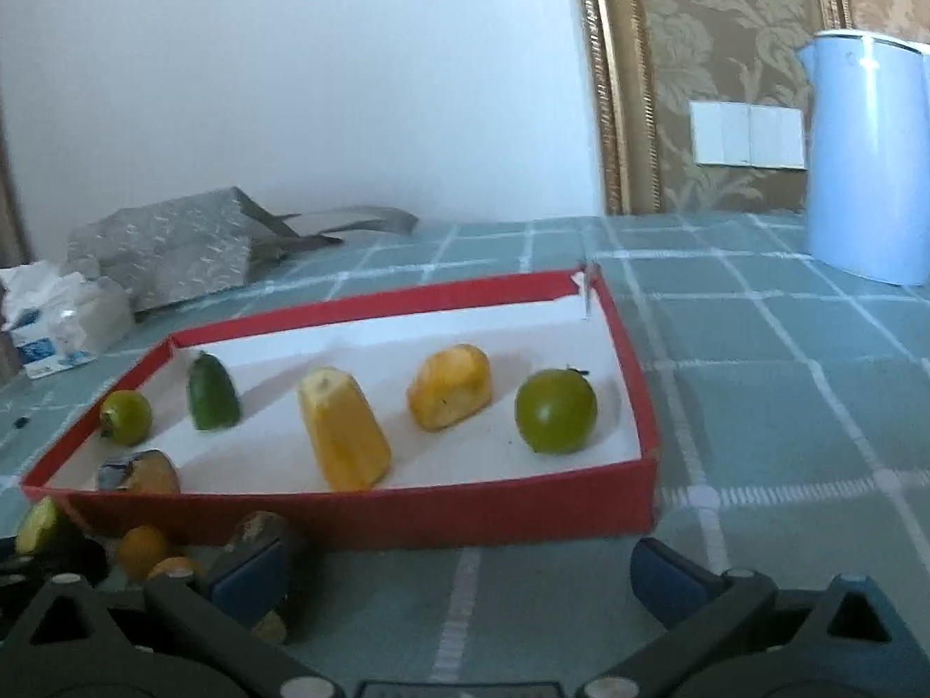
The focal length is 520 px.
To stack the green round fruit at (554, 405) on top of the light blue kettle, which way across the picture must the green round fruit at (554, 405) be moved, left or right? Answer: right
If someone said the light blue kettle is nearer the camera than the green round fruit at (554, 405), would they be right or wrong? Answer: wrong
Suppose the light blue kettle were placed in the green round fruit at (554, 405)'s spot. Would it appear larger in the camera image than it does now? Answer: yes
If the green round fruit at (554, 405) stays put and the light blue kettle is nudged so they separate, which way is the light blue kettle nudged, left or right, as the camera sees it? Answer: right
